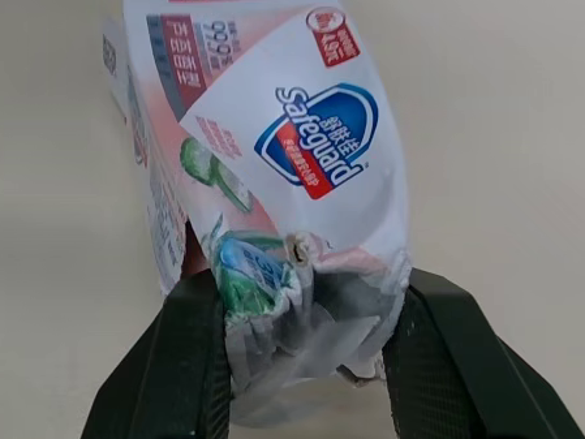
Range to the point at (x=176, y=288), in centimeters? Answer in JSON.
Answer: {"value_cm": 7.6}
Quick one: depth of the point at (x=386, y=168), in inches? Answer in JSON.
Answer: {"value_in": 3.7}
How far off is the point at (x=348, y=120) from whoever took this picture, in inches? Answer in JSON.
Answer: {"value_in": 4.0}
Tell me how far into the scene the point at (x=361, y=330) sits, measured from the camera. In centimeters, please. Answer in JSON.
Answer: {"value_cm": 8.0}
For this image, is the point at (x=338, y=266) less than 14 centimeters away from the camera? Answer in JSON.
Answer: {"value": true}
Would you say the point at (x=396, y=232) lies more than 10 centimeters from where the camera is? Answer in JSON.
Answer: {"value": false}
